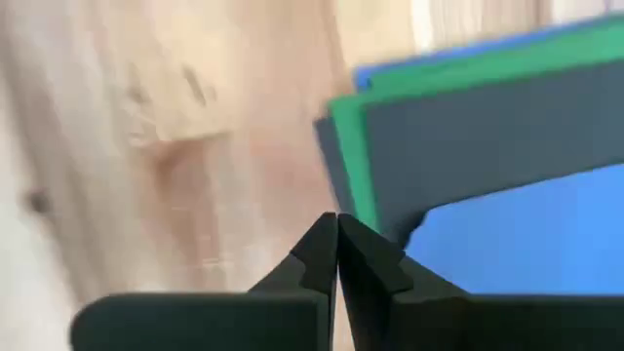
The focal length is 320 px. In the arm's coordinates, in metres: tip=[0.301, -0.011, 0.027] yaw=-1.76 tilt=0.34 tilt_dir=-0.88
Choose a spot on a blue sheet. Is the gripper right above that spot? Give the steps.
Blue sheet: pixel (527, 239)
Spot straight below the gripper: (313, 205)
Error right in the picture: about 0.132 m
Error up in the picture: about -0.026 m
Picture right, in the arm's axes = (cos(yaw), sin(yaw)) = (cos(-1.76), sin(-1.76)) = (-0.188, -0.982)
Picture up, in the arm's axes = (-sin(yaw), cos(yaw)) = (0.982, -0.188)
Move = error right * picture right + error up * picture up = 0.132 * (-0.188, -0.982) + (-0.026) * (0.982, -0.188) = (-0.050, -0.125) m
Target = tip + move = (0.301, -0.011) + (-0.050, -0.125) = (0.251, -0.136) m
Distance to move = sqrt((-0.050)^2 + (-0.125)^2) = 0.135 m
Lined up (within 0.02 m)? 0.135 >= 0.02, so no
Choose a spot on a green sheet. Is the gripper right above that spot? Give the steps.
Green sheet: pixel (590, 45)
Spot straight below the gripper: (313, 205)
Error right in the picture: about 0.165 m
Error up in the picture: about 0.088 m
Picture right, in the arm's axes = (cos(yaw), sin(yaw)) = (cos(-1.76), sin(-1.76)) = (-0.188, -0.982)
Picture up, in the arm's axes = (-sin(yaw), cos(yaw)) = (0.982, -0.188)
Move = error right * picture right + error up * picture up = 0.165 * (-0.188, -0.982) + 0.088 * (0.982, -0.188) = (0.055, -0.179) m
Target = tip + move = (0.301, -0.011) + (0.055, -0.179) = (0.356, -0.190) m
Distance to move = sqrt(0.055^2 + (-0.179)^2) = 0.187 m
Lined up (within 0.02 m)? 0.187 >= 0.02, so no
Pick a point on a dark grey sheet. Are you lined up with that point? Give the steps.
Dark grey sheet: pixel (464, 144)
Spot straight below the gripper: (313, 205)
Error right in the picture: about 0.083 m
Error up in the picture: about 0.030 m
Picture right, in the arm's axes = (cos(yaw), sin(yaw)) = (cos(-1.76), sin(-1.76)) = (-0.188, -0.982)
Picture up, in the arm's axes = (-sin(yaw), cos(yaw)) = (0.982, -0.188)
Move = error right * picture right + error up * picture up = 0.083 * (-0.188, -0.982) + 0.030 * (0.982, -0.188) = (0.014, -0.087) m
Target = tip + move = (0.301, -0.011) + (0.014, -0.087) = (0.315, -0.098) m
Distance to move = sqrt(0.014^2 + (-0.087)^2) = 0.088 m
Lined up (within 0.02 m)? 0.088 >= 0.02, so no
